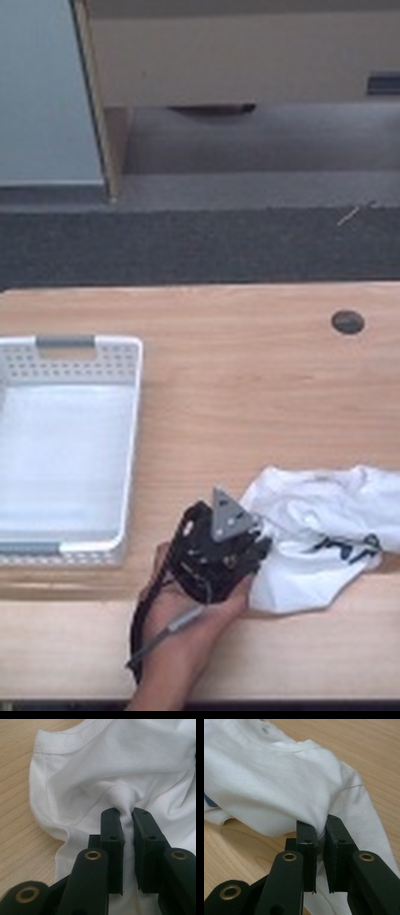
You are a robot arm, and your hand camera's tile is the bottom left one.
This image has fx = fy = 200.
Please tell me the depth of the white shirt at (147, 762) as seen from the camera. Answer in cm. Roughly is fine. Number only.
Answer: 11
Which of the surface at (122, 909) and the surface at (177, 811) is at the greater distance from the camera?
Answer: surface at (177, 811)
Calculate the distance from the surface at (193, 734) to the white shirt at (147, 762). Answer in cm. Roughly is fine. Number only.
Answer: 5
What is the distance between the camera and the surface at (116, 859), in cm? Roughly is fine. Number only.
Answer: 8
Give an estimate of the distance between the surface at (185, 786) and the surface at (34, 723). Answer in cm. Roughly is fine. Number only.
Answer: 15
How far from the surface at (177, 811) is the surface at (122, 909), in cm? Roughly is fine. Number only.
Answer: 7
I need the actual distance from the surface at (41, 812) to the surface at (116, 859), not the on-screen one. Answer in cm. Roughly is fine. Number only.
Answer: 7
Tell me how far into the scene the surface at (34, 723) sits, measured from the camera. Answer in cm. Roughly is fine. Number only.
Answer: 19
